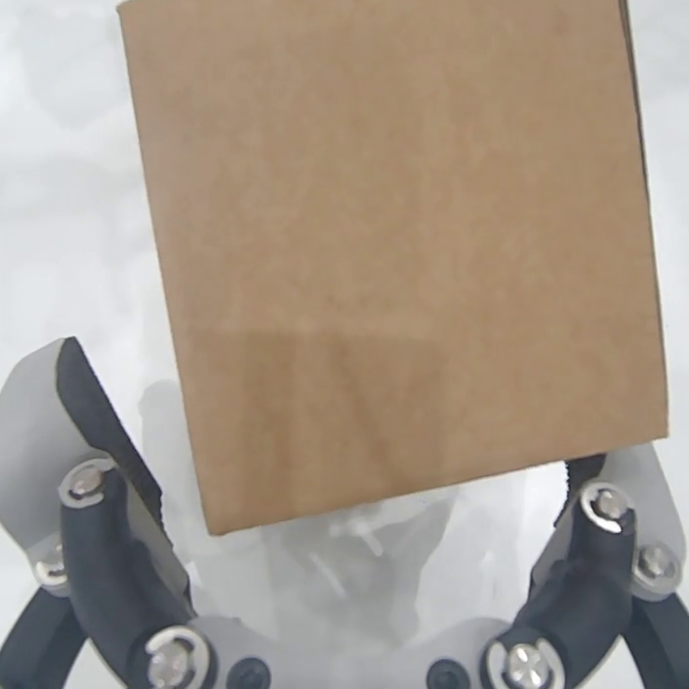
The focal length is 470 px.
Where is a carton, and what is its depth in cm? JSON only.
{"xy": [393, 175], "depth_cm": 7.5}
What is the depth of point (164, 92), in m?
0.07
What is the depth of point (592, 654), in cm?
6.5
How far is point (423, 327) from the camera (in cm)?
7.7
